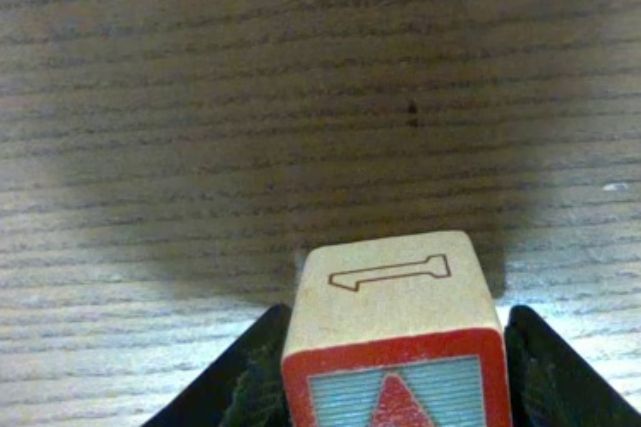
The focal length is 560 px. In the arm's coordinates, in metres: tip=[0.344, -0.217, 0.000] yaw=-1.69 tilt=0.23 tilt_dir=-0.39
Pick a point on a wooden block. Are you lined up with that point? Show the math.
Wooden block: pixel (389, 287)
Going straight down, the gripper lands at: (389, 338)
Error right in the picture ≈ -0.001 m
Error up in the picture ≈ 0.015 m
Picture right, in the arm's axes = (cos(yaw), sin(yaw)) = (cos(-1.69), sin(-1.69)) = (-0.119, -0.993)
Picture up, in the arm's axes = (-sin(yaw), cos(yaw)) = (0.993, -0.119)
Move = error right * picture right + error up * picture up = -0.001 * (-0.119, -0.993) + 0.015 * (0.993, -0.119) = (0.015, -0.001) m
Target = tip + move = (0.344, -0.217) + (0.015, -0.001) = (0.359, -0.218) m
Distance to move = sqrt(0.015^2 + (-0.001)^2) = 0.015 m
Lined up (within 0.02 m)? 0.015 < 0.02, so yes
